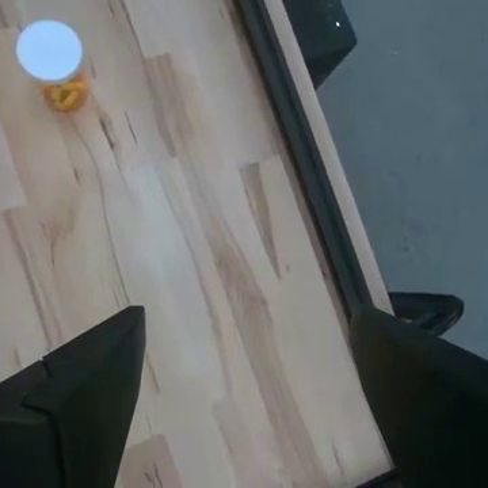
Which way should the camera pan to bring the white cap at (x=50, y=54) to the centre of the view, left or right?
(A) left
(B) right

A

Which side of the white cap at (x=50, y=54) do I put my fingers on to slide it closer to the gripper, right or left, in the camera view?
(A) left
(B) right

A

